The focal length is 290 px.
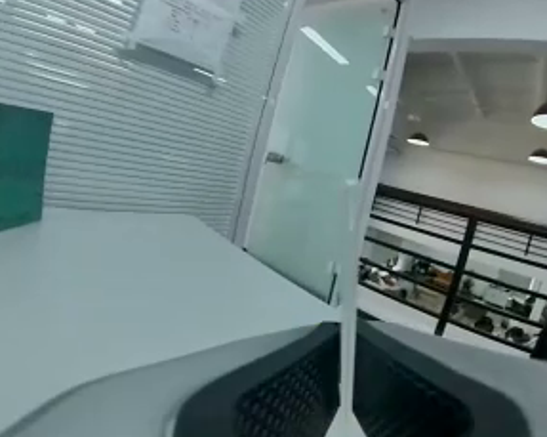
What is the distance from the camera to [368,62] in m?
1.69

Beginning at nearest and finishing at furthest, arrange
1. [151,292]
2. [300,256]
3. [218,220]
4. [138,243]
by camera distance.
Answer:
1. [151,292]
2. [138,243]
3. [218,220]
4. [300,256]

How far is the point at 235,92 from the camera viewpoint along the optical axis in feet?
3.46

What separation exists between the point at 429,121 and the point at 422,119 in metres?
0.16

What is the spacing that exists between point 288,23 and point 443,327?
1.96 m

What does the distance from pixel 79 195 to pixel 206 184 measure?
0.44m

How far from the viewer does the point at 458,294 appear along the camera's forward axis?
5.131 ft

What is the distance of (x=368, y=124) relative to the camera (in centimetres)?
182.1

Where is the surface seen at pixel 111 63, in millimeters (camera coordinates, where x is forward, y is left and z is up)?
(760, 498, 430)

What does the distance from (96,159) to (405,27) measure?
2.02m

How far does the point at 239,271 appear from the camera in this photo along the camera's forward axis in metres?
0.66

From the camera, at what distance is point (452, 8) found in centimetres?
145.4

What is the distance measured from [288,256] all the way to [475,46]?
83.35 inches

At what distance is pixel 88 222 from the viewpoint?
71.7 centimetres

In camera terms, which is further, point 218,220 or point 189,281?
point 218,220

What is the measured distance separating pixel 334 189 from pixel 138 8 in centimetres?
156.4

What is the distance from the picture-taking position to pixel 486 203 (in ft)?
14.10

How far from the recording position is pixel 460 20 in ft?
4.65

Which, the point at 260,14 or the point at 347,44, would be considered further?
the point at 347,44

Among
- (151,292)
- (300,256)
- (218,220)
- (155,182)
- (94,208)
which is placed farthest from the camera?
(300,256)

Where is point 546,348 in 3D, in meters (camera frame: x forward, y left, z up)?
(0.865, -1.134, -0.629)

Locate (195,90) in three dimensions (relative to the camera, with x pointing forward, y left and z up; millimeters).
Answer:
(954, 285, 431)

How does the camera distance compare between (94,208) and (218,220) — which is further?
(218,220)
